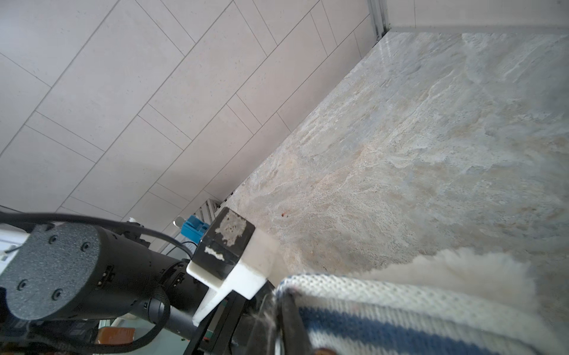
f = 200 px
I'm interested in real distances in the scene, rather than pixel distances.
**How far is the spot at (195, 91) away from the spot at (297, 159)? Tell me briefly.**
~31.0 cm

**Camera distance of the spot at (297, 159)? Tell me briefly.**
Roughly 53.1 cm from the viewpoint.

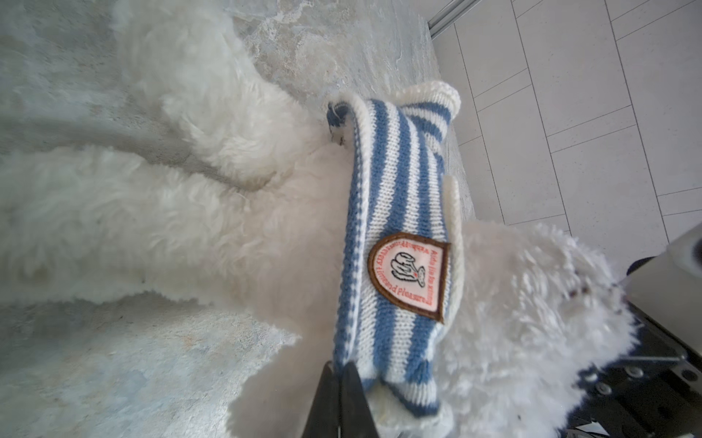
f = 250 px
**How far is the spot at (169, 335) away from the spot at (227, 413)? Tell me briefly.**
~7.0 cm

**Camera distance of the spot at (526, 383)? Tell me briefly.**
Roughly 9.8 cm from the viewpoint.

